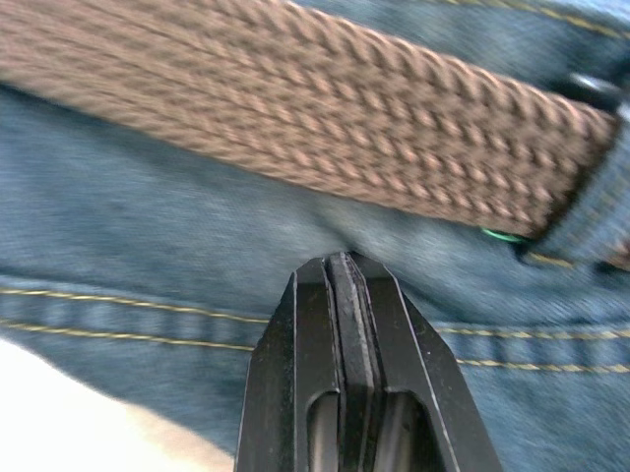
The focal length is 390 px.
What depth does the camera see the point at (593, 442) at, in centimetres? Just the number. 8.8
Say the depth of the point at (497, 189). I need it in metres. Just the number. 0.075
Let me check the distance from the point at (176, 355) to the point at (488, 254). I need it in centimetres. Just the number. 7.9
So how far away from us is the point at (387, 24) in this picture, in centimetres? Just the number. 7.6
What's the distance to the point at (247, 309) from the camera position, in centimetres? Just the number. 9.8
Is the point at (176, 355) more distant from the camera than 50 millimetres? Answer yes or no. Yes.
